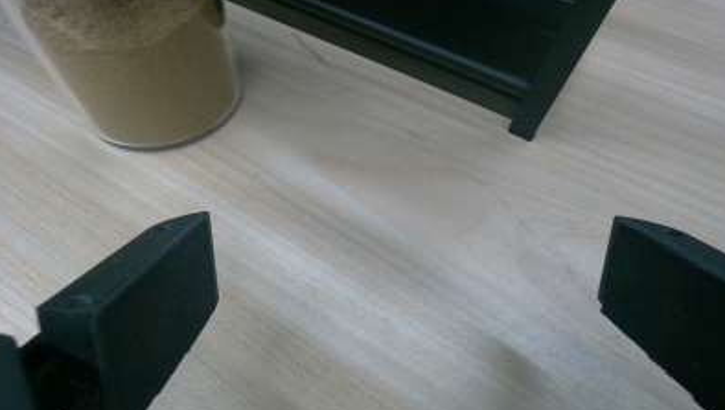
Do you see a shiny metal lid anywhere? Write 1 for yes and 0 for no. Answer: 0
What's the 3D distance point [4, 186] to point [247, 83]? Answer: About 4.7 inches.
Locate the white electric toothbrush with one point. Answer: I don't see a white electric toothbrush.
What's the camera depth reading for the table @ [378, 256]? Answer: About 6.6 inches.
